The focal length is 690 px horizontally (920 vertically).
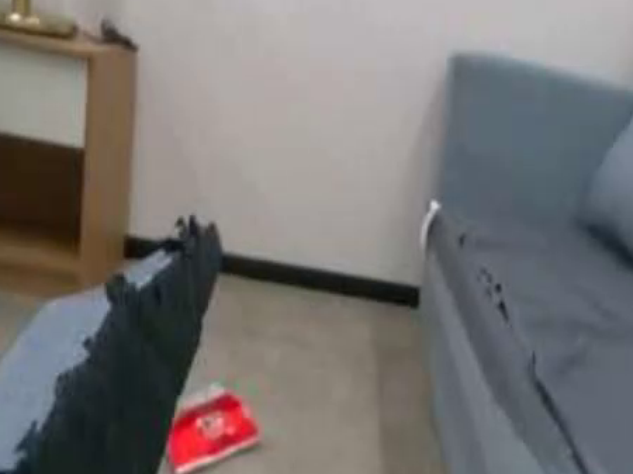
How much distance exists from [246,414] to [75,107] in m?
0.686

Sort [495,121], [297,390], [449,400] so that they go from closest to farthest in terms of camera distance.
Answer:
[449,400] → [297,390] → [495,121]

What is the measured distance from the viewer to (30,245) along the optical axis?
5.730 ft

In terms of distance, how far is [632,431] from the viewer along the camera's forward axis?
2.287 feet

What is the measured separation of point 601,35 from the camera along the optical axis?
1.828 metres

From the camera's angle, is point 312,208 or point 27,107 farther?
point 312,208

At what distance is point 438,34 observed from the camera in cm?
185.8

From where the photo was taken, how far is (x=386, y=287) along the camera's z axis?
1.987 metres

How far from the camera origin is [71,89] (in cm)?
159.7

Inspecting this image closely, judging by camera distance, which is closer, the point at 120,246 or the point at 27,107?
the point at 27,107

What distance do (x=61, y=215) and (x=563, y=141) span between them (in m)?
1.305

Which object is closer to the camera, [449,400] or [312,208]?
[449,400]

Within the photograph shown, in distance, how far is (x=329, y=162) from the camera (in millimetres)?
1934

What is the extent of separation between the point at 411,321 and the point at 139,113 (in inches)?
33.02

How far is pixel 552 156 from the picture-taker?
5.619 ft

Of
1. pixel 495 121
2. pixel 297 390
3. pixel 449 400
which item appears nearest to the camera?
pixel 449 400

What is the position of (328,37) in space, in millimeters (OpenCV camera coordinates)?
(40, -404, 1879)

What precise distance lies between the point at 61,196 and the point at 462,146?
3.386 ft

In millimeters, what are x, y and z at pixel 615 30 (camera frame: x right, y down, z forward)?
(843, -442, 1822)

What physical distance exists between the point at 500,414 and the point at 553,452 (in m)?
0.164

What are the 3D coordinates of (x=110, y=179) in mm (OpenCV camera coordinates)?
(-486, -104, 1786)

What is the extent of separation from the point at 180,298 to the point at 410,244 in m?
1.875

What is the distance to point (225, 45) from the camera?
190.2 cm
